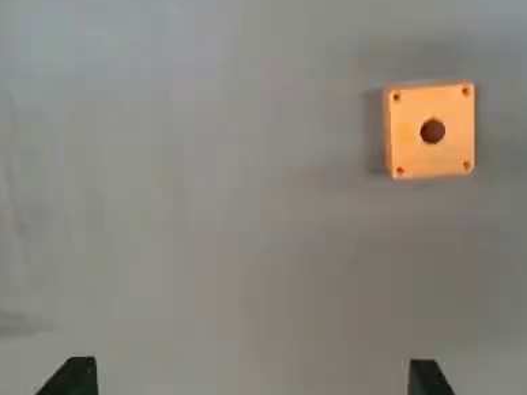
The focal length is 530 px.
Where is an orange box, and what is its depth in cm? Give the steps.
Position in the image: (428, 119)
Opposite edges: (429, 84), (431, 175)
Apparent size = sqrt((431 - 429)**2 + (175 - 84)**2) = 91 px
Real size ~ 7.9 cm
Depth = focal length * real size / apparent size = 530 * 7.9 / 91 = 46.0 cm
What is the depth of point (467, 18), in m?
0.454
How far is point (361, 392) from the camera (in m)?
0.558
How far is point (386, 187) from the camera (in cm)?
49.6
